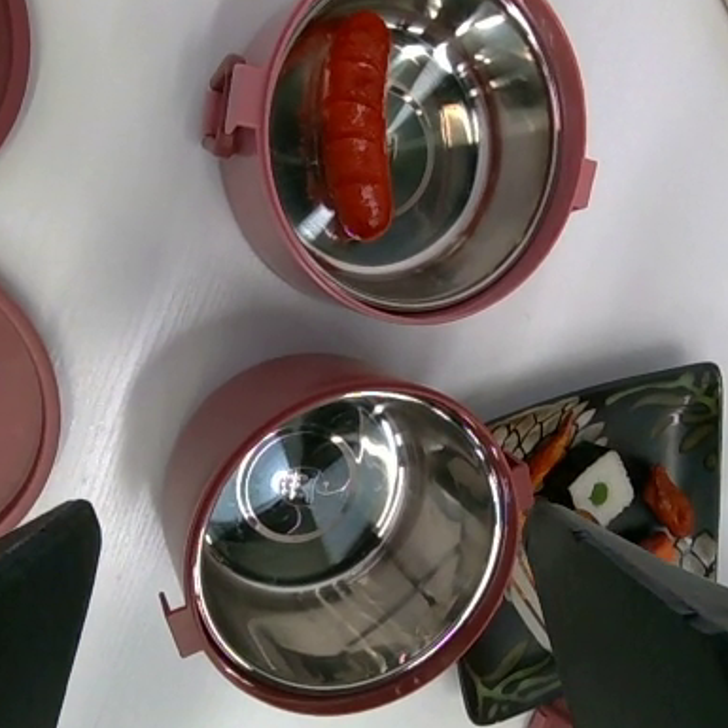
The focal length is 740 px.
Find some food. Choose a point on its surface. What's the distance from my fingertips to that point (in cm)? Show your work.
Where the fingertips would meet: pixel (316, 524), depth ≈ 14.9 cm
Food: pixel (354, 157), depth ≈ 32.0 cm
Forward = object depth − fingertip depth = 32.0 − 14.9 = 17.1 cm
Right of the fingertips ≈ 1.4 cm
Down from the fingertips ≈ -13.7 cm
Total distance = √(forward² + right² + down²) = √(17.1² + 1.4² + (-13.7)²) = 22.0 cm
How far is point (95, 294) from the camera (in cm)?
32.3
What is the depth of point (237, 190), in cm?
31.1
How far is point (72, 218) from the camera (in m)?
0.312
